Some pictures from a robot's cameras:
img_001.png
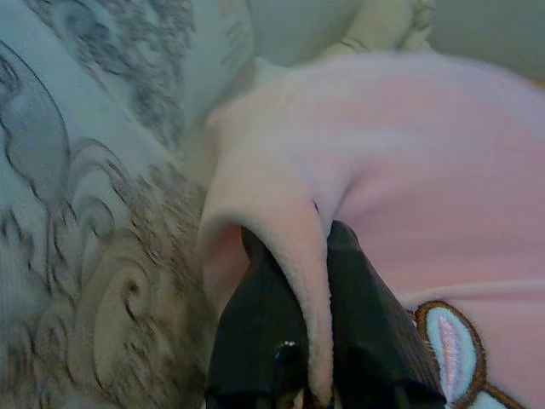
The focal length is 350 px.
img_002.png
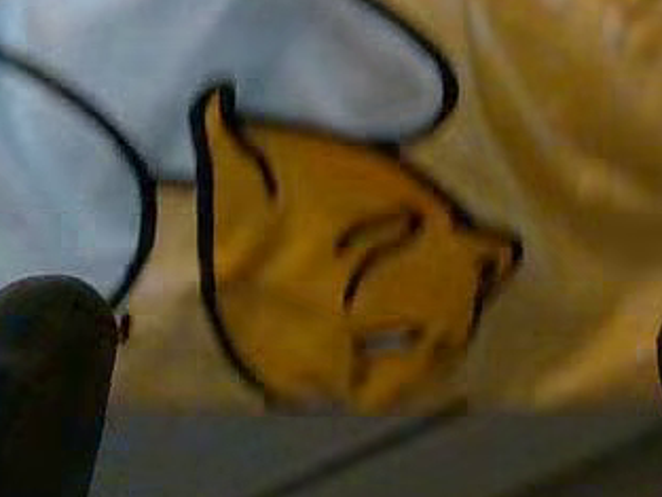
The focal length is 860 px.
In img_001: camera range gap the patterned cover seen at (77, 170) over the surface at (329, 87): 7.9 cm
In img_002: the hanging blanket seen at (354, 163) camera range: 31.0 cm
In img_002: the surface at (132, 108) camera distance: 28.6 cm
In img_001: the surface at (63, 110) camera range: 22.6 cm
